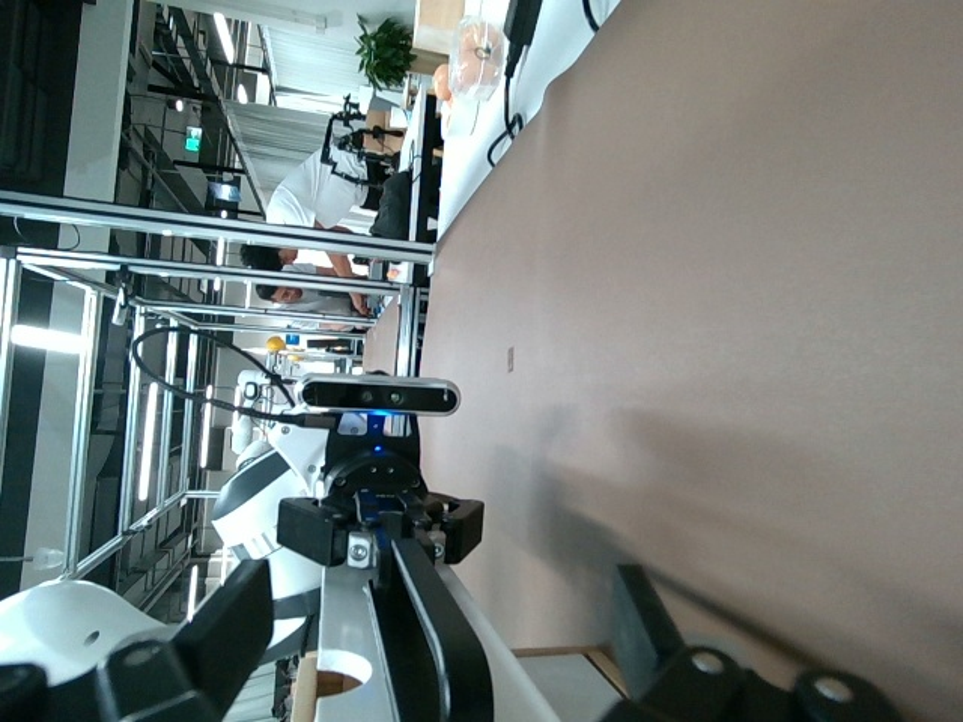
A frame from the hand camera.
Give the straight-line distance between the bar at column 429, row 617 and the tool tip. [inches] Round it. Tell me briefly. From the fingertips, the distance to the bar at column 429, row 617 comes to 2 inches.
